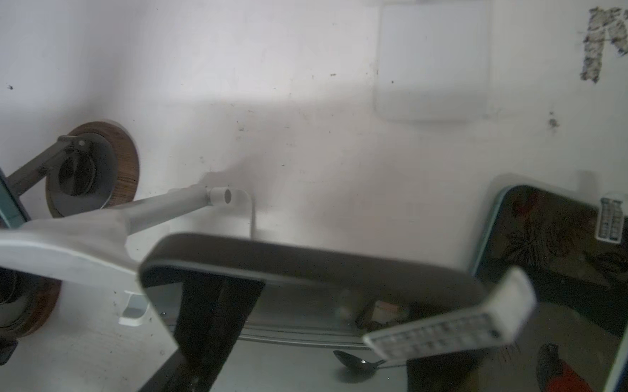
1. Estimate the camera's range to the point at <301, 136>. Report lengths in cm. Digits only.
17.7
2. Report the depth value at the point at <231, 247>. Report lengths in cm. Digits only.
4.5
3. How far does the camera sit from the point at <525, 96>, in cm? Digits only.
15.6
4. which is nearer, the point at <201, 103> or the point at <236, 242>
point at <236, 242>
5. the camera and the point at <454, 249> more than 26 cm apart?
no
